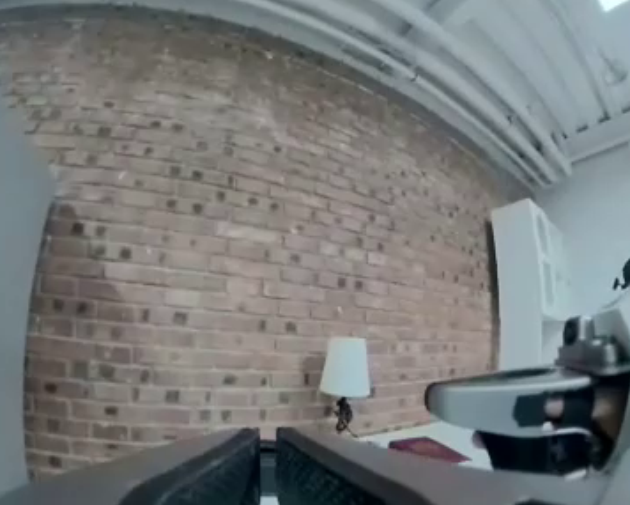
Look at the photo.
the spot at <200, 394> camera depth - 0.67 metres
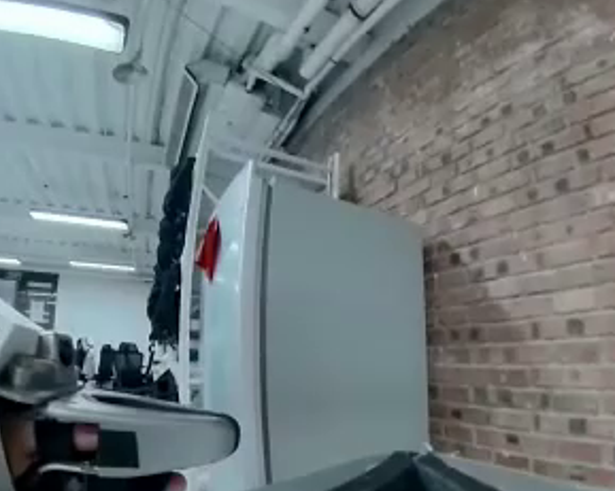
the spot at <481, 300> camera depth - 0.80 metres
